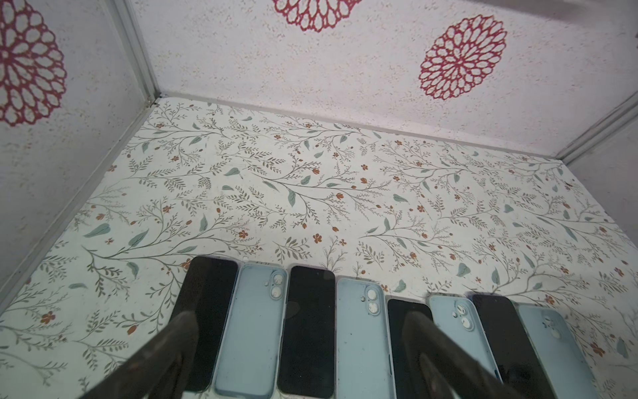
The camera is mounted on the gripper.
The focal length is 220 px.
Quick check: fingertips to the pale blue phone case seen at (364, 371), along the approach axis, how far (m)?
0.102
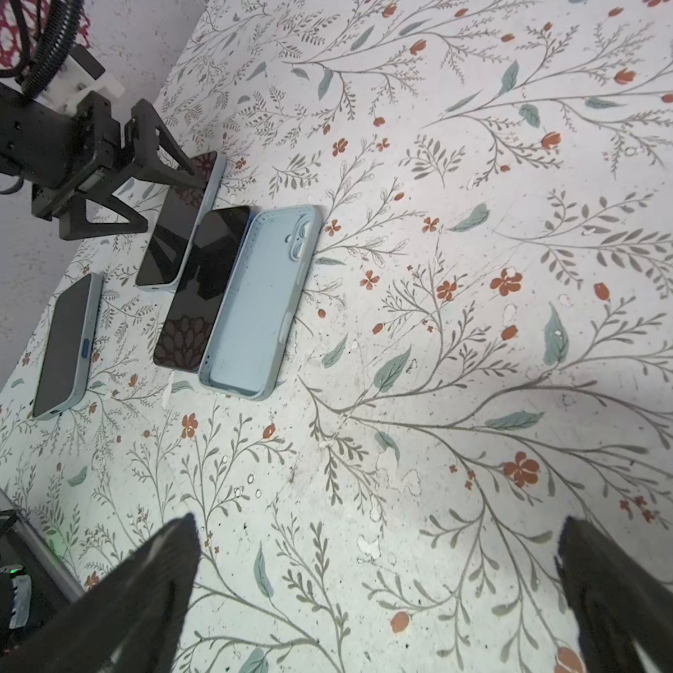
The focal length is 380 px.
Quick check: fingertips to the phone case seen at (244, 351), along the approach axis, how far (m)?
0.194
